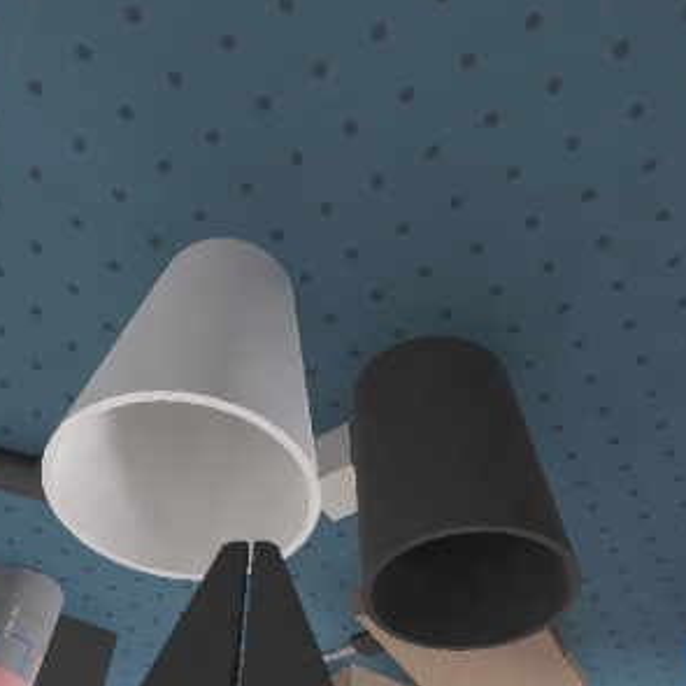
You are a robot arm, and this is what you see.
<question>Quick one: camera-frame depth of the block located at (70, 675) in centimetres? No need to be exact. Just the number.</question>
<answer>40</answer>
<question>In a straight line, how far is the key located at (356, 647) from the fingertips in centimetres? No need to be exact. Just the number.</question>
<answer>36</answer>
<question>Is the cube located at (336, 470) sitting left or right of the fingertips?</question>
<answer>right</answer>
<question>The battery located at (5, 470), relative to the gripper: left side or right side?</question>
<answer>left</answer>
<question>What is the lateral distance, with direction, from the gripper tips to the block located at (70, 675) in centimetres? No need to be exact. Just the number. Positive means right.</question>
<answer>-14</answer>
